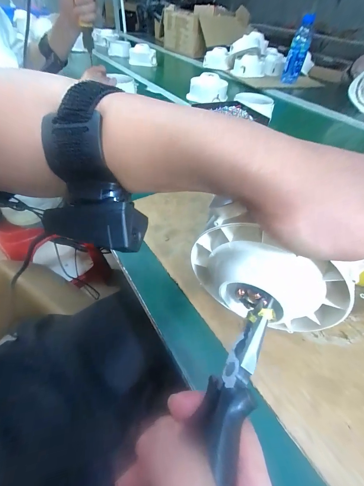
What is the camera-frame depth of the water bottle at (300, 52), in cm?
89.1
